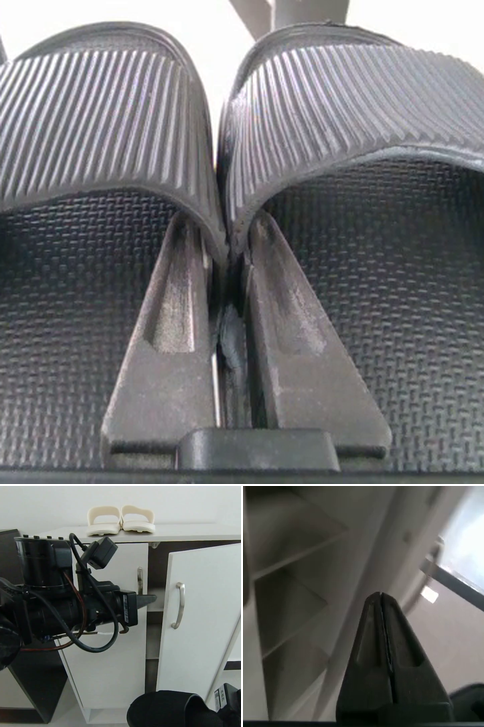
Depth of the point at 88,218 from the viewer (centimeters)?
12.1
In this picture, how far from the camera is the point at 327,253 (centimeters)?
12.1
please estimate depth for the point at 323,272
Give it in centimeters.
11.8
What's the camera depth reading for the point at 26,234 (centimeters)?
11.7
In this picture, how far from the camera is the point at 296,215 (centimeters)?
12.5
